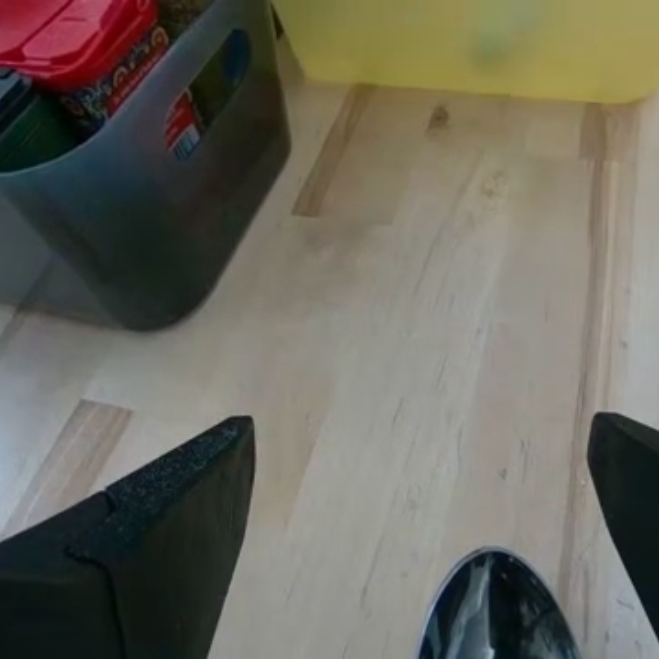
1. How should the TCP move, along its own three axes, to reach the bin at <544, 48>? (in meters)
Measured from the fingertips in the gripper frame, the bin at <544, 48> lies 0.062 meters to the right, 0.084 meters up and 0.174 meters forward.
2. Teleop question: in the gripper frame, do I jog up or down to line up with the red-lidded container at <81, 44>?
In the gripper's frame, the vertical direction toward the red-lidded container at <81, 44> is up.
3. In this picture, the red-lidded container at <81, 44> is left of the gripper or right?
I'd say left.
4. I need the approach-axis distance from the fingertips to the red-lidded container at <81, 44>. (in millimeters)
That'd be 93 millimeters.
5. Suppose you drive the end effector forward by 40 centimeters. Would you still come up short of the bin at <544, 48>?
No.
